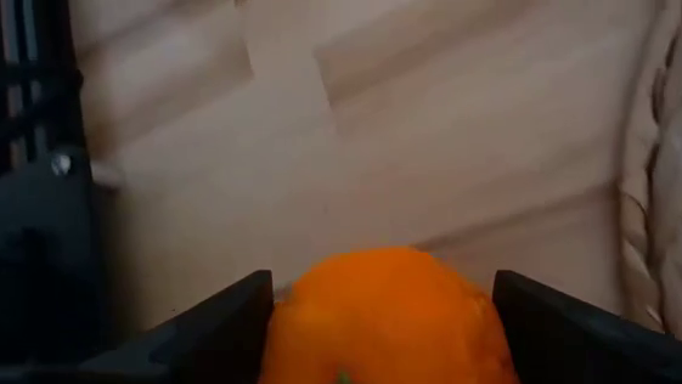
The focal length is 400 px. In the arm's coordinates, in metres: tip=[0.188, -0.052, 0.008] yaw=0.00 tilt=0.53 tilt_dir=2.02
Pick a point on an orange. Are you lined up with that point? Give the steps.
Orange: pixel (379, 340)
Going straight down, the gripper lands at: (389, 291)
Offset right in the image ≈ 0.003 m
Offset up in the image ≈ -0.009 m
Image right, in the arm's axes = (cos(yaw), sin(yaw)) = (cos(0.00), sin(0.00)) = (1.000, 0.000)
Image up, in the arm's axes = (-sin(yaw), cos(yaw)) = (0.000, 1.000)
Move = offset right * image right + offset up * image up = 0.003 * (1.000, 0.000) + (-0.009) * (0.000, 1.000) = (0.003, -0.009) m
Target = tip + move = (0.188, -0.052) + (0.003, -0.009) = (0.191, -0.061) m
Distance to move = sqrt(0.003^2 + (-0.009)^2) = 0.009 m
Lined up (within 0.02 m)? 0.009 < 0.02, so yes
